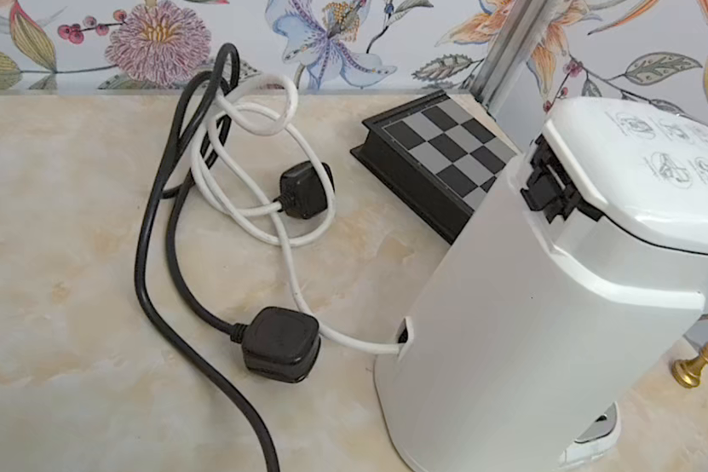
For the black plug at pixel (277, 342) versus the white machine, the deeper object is the black plug.
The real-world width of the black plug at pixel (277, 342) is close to 5 cm.
